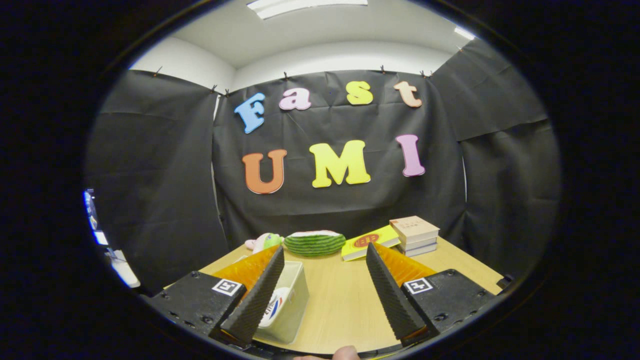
Q: distance between the wooden table near (340, 300) and the yellow book near (367, 238)? Use inches. -> 16.1 inches
Is pixel (305, 182) in front of the pink-and-green soft toy near (264, 241), as seen from the camera? Answer yes or no. -> No
Is it more than 40 inches from the camera to the striped green watermelon cushion near (314, 244)? Answer yes or no. -> No
